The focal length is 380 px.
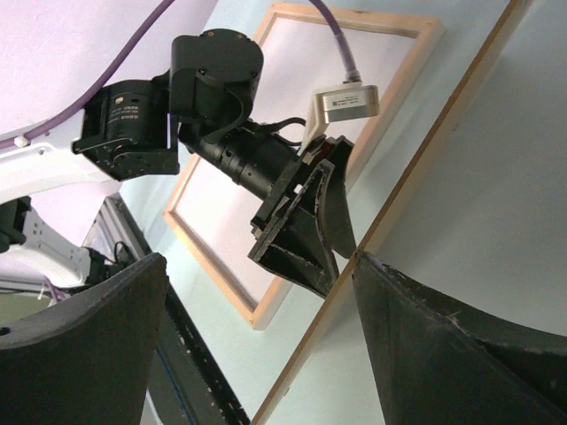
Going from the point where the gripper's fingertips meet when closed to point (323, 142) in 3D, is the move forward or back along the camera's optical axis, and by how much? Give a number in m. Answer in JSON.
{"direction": "forward", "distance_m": 0.194}

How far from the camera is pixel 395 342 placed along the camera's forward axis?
0.342 ft

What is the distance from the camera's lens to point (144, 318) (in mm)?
116

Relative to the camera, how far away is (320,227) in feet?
0.99

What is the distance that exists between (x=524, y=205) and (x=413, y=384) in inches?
12.72

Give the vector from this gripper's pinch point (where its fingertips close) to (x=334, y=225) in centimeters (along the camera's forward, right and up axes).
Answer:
(24.8, 6.1, 0.5)

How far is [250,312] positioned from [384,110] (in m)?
0.31

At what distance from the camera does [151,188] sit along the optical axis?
0.82 meters

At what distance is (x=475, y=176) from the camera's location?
0.39 meters

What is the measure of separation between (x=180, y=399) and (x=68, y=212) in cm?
60.1

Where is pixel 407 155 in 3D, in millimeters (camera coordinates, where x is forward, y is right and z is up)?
(442, 141, 65)

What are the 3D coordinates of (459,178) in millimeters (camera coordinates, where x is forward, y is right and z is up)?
(397, 178, 35)

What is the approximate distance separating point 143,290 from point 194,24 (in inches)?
35.51

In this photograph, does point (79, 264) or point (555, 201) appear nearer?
point (555, 201)

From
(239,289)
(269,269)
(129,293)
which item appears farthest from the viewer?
(239,289)

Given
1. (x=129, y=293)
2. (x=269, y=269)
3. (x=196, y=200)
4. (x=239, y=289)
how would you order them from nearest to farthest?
(x=129, y=293), (x=269, y=269), (x=239, y=289), (x=196, y=200)

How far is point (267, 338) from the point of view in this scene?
0.50 m

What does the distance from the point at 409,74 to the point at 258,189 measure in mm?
247

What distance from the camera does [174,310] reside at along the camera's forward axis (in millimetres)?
654

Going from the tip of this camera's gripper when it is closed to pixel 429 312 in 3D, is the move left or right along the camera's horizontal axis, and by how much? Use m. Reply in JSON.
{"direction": "right", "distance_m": 0.042}

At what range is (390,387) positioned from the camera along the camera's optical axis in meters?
0.11

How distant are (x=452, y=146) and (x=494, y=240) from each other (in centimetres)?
10.8

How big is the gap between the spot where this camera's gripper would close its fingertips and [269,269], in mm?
171

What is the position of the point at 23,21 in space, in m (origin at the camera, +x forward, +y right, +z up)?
(0.692, -0.496, 0.364)

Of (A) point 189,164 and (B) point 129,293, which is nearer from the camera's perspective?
(B) point 129,293

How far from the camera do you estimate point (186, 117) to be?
1.042ft

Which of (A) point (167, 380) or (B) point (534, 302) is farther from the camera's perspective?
(A) point (167, 380)
